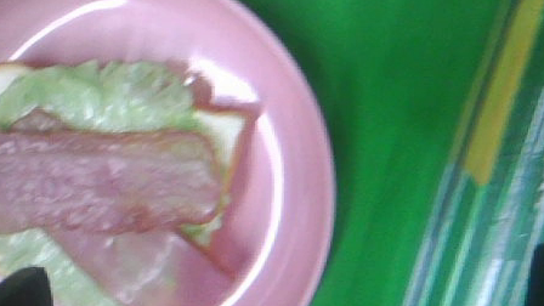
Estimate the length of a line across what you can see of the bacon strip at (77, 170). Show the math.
Physical size: about 4.3 cm
Opposite edges: (77, 131), (77, 227)
Size in pixels = 227 - 131 = 96 px
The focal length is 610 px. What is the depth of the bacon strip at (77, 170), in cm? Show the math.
Depth = focal length * physical size / size in pixels = 610 * 4.3 / 96 = 27.3 cm
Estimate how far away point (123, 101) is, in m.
0.27
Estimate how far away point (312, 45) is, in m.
0.29
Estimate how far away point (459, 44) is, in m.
0.29
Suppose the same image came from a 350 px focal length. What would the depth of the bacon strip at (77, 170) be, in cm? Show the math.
Depth = focal length * physical size / size in pixels = 350 * 4.3 / 96 = 15.7 cm
